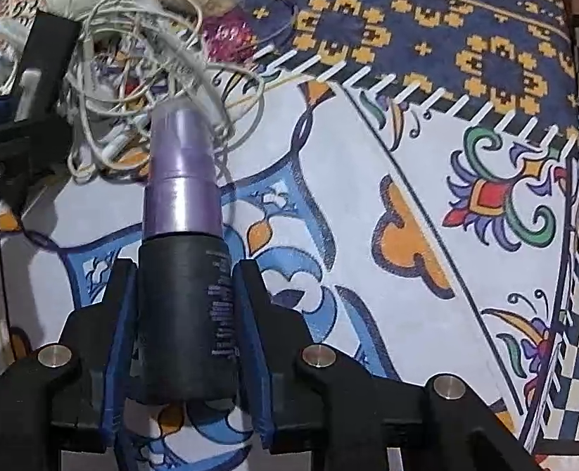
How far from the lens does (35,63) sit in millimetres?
125

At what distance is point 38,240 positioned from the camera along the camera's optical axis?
0.137 m

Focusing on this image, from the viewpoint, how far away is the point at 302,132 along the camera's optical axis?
0.488ft

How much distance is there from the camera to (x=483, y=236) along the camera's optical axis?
0.133 m

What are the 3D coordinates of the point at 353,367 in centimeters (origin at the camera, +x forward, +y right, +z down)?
(8.3, 1.4, 2.6)

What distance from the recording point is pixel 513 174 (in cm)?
14.0

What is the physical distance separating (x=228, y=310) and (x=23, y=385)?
0.181 feet

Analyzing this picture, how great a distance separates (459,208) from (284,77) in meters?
0.080

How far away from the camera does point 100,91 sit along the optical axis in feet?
0.520

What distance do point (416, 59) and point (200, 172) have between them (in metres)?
0.101

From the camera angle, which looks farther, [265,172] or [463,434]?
[265,172]

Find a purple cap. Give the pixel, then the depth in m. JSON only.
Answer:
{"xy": [183, 201], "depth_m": 0.114}

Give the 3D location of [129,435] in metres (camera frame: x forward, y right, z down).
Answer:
(0.115, -0.044, 0.062)

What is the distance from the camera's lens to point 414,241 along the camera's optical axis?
0.134 meters

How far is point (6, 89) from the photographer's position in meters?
0.157

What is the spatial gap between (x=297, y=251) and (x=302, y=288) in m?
0.012

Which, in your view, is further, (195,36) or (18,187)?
(195,36)

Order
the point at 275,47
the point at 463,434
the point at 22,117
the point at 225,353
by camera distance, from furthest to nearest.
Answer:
the point at 275,47 → the point at 22,117 → the point at 225,353 → the point at 463,434
